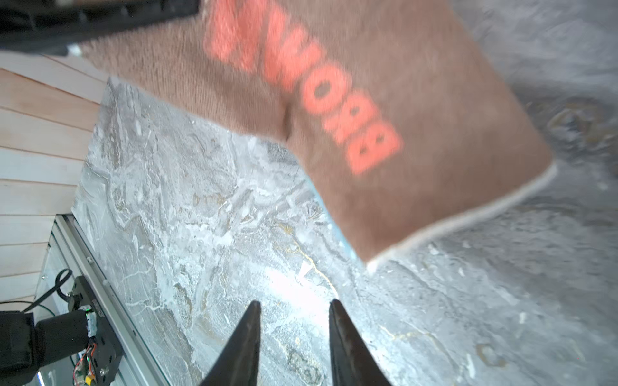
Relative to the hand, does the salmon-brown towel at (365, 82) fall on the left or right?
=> Right
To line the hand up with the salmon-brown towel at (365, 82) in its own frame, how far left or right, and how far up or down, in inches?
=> 1.9 inches right, 3.3 inches up
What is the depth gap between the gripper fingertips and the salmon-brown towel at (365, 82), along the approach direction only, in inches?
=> 3.6 inches
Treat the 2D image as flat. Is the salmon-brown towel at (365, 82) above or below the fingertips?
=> Above
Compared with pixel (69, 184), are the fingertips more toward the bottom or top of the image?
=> Bottom
